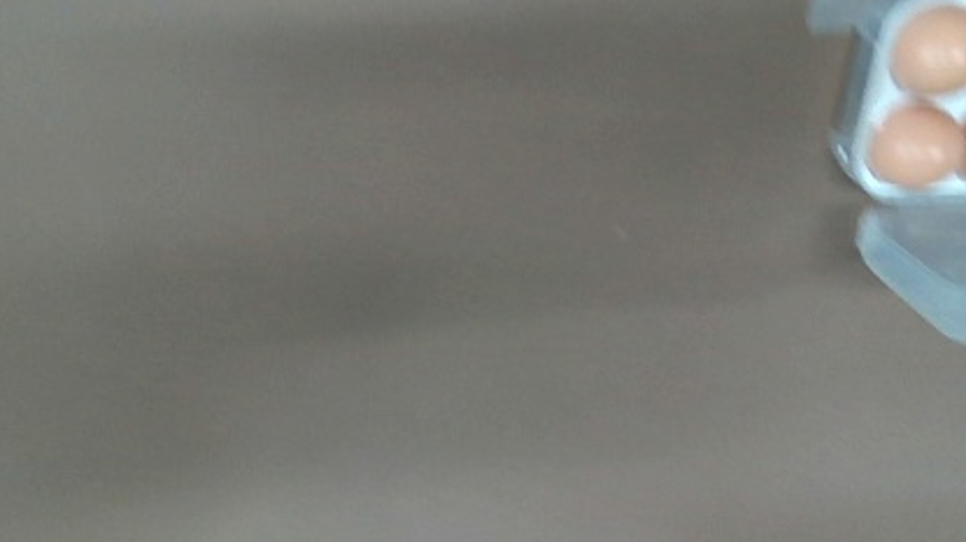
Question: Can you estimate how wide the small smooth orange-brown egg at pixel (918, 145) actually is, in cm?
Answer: 4.3 centimeters

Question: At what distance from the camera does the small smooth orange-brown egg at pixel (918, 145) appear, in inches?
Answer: 16.6 inches

